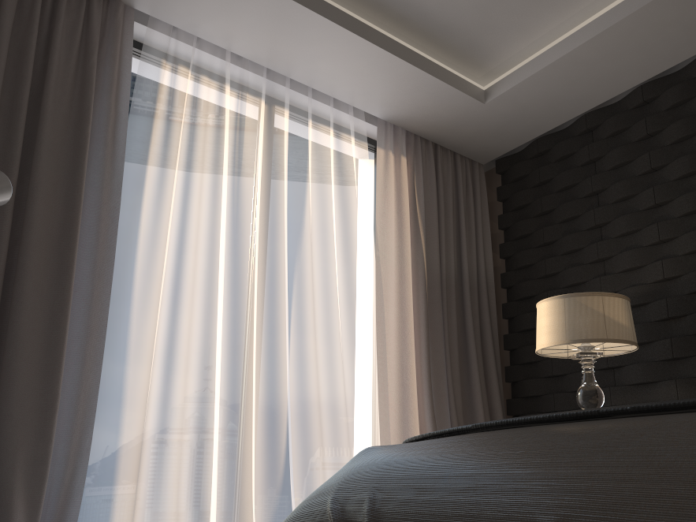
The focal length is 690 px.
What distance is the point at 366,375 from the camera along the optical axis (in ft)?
12.1

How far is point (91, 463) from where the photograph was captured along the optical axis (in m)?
2.76

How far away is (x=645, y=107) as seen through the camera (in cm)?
363

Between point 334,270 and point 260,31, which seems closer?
point 260,31

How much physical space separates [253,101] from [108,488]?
1915mm

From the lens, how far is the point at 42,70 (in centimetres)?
295

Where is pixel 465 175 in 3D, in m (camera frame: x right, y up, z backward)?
(0.79, 0.57, -4.58)

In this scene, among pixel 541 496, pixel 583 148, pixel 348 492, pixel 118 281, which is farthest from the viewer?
pixel 583 148

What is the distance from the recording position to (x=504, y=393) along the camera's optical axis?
14.2 feet

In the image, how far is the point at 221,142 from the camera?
11.1 feet

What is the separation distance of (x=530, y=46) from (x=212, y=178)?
1.82m

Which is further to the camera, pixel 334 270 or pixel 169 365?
pixel 334 270

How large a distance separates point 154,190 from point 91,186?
301 millimetres

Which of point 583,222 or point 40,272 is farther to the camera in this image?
point 583,222

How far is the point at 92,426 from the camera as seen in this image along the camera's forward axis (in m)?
2.70

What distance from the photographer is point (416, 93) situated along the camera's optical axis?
151 inches

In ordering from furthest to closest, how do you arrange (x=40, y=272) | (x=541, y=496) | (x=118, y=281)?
1. (x=118, y=281)
2. (x=40, y=272)
3. (x=541, y=496)

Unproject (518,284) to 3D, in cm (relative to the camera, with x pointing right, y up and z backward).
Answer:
(106, -15, -424)

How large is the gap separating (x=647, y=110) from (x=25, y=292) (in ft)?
10.1

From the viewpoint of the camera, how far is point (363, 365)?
371cm

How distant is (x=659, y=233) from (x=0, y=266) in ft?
9.55

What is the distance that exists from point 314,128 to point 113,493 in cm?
208

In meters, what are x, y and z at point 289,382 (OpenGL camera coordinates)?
(-0.27, -0.58, -3.36)
